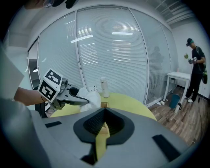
Operator: How far does the camera sit from the surface at (x=124, y=72) (centimetres)? Just the number.
Robot: 66.1
Operator: Does the surface at (x=109, y=69) appear deeper in the image than the surface at (x=81, y=104)? Answer yes or no.
Robot: yes
Operator: Looking at this photo, what's the depth of the box at pixel (x=103, y=104) (centimetres)? Just the number.
Robot: 29.7
Operator: How far is the surface at (x=75, y=81) from where the picture was taken (centimetres)? Just the number.
Robot: 61.6
Operator: How far is the surface at (x=77, y=84) away from the box at pixel (x=103, y=104) (centimetres)? Just the number.
Robot: 51.4
Operator: Checking: how far is the surface at (x=112, y=74) from my camera right now (centimetres)? Just the number.
Robot: 65.2
Operator: Estimate how far the surface at (x=75, y=81) lies from the surface at (x=124, y=72) in the physical scene. Measure in centimetres. Just the number.
Robot: 69.9
Operator: What depth would a depth sensor at the camera report for the surface at (x=96, y=73) (centimetres)? Just the number.
Robot: 63.1
